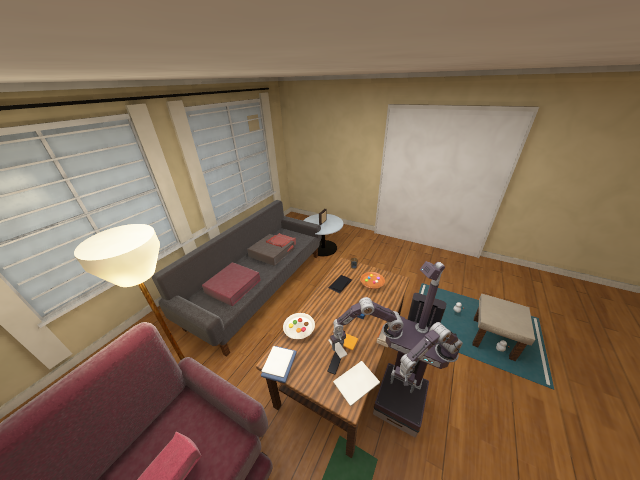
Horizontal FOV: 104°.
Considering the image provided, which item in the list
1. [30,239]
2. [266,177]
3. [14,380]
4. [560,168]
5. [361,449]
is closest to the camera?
[361,449]

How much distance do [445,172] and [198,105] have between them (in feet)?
12.168

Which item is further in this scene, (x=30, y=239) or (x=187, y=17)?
(x=30, y=239)

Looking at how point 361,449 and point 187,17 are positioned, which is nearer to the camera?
point 187,17

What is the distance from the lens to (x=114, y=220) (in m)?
2.837

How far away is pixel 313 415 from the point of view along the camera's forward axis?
2.362 m

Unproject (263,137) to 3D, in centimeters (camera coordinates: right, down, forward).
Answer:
(-103.4, -187.7, 458.8)

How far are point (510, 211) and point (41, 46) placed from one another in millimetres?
4808

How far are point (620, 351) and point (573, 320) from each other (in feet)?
1.510

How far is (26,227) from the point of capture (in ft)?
7.382

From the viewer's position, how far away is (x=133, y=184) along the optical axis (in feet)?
9.570

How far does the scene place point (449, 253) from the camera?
4.435 m

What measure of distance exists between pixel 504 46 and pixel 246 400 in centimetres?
222.7

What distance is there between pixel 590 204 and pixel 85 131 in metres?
5.965

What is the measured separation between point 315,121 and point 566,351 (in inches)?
190.59

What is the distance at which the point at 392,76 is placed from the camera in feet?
12.119

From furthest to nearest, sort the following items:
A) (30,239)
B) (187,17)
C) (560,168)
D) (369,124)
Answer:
(369,124) > (560,168) > (30,239) > (187,17)

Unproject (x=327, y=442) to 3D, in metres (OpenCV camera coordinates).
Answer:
(0.065, 1.765, 2.184)

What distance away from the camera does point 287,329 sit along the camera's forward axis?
222.9 cm

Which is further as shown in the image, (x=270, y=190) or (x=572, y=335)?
(x=270, y=190)

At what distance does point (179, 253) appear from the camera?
3.692 metres

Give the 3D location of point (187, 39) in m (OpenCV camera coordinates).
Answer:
(-0.114, -0.172, 0.215)

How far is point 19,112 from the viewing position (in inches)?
81.77
